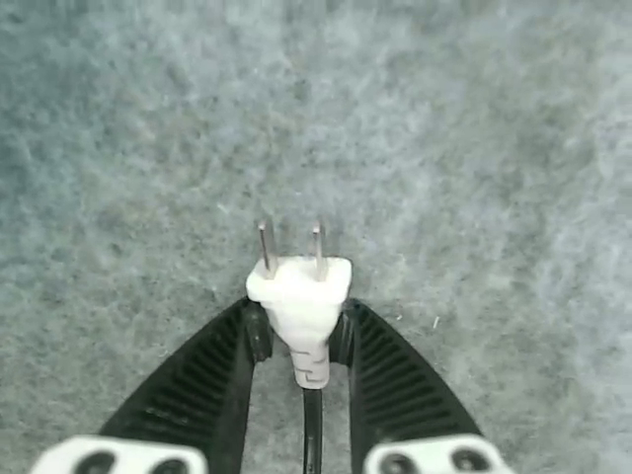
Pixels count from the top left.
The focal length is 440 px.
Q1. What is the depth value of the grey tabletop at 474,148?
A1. Approx. 9.9 cm

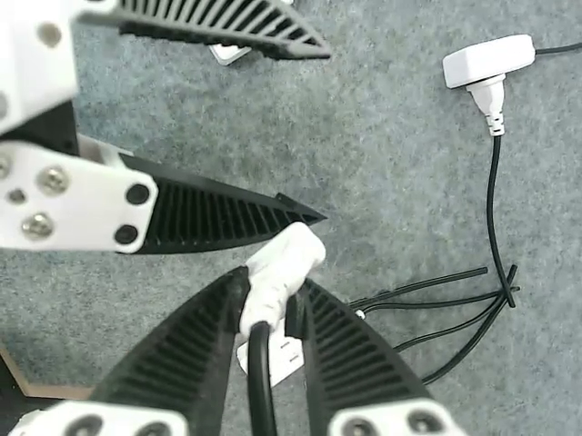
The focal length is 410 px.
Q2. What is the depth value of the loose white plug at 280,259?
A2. Approx. 11.4 cm

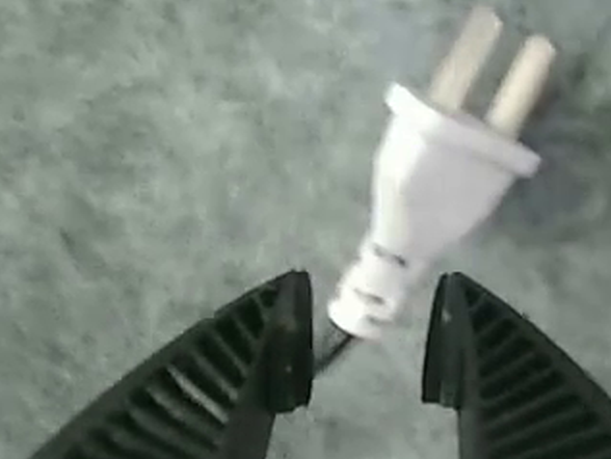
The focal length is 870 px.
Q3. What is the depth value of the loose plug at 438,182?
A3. Approx. 12.9 cm

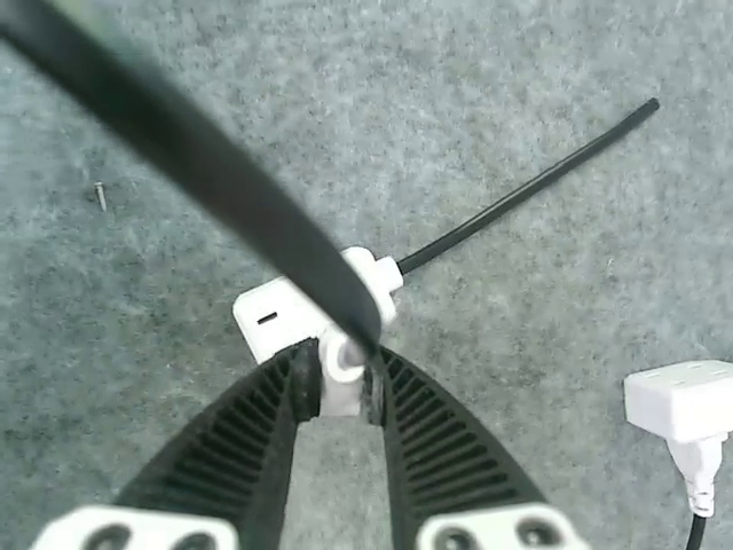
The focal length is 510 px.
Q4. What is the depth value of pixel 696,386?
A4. Approx. 19.2 cm

